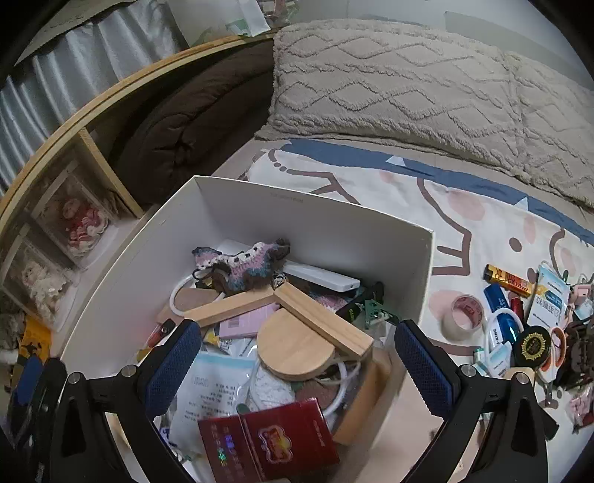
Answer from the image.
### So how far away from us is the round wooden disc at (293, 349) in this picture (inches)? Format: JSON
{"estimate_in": 6.7}

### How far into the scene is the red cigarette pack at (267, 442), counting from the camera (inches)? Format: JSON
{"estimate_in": 4.4}

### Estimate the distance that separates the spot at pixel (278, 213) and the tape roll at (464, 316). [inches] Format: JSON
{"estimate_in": 9.1}

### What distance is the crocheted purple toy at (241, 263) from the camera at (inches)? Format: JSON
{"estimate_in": 8.9}

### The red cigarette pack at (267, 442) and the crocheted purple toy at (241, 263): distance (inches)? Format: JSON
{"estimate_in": 6.5}

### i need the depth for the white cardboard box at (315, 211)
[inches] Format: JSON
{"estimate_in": 7.8}

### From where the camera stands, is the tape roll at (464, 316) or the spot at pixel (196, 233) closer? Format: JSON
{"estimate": "tape roll at (464, 316)"}

